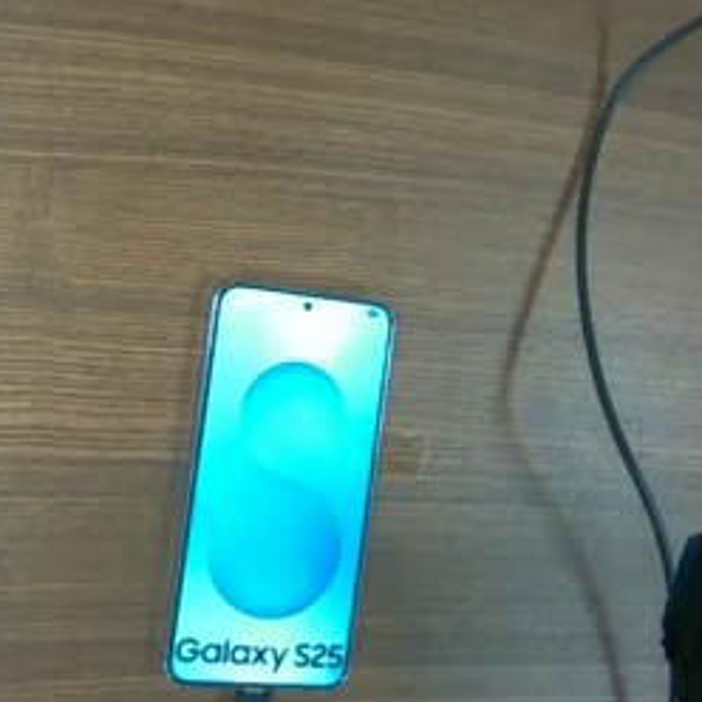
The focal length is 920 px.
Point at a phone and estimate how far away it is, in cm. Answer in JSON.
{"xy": [301, 343], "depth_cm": 34.2}
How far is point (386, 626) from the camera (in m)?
0.36
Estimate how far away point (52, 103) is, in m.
0.33
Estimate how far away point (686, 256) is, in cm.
39.7
